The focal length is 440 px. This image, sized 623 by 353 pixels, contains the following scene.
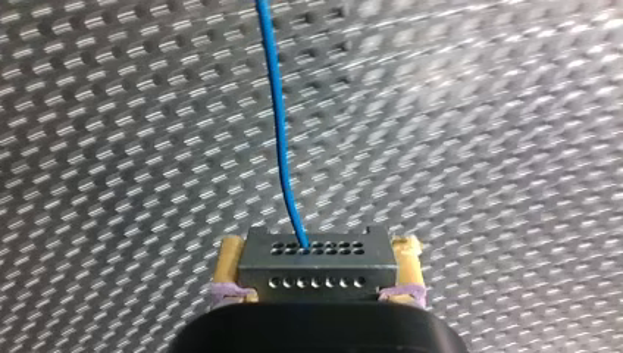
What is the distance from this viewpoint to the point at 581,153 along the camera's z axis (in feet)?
0.996

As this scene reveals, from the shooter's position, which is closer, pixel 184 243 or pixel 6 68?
pixel 6 68

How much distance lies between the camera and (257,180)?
1.013 feet

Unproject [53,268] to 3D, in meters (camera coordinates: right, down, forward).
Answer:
(-0.196, 0.060, 0.336)

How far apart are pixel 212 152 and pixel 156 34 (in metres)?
0.080

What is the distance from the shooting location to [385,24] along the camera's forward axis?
0.266 m

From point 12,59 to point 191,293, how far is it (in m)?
0.200

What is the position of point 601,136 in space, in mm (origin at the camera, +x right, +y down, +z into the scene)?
(194, -35, 298)

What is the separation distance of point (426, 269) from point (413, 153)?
98 mm

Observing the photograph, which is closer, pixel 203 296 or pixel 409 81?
pixel 409 81

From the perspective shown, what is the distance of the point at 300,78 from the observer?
27.9cm

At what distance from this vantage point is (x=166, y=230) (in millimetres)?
324

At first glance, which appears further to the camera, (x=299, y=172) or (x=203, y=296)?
(x=203, y=296)

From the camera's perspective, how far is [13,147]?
29.6 centimetres

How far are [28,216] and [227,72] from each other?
0.591 ft

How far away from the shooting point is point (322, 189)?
12.31 inches

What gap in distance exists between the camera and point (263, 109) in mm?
287
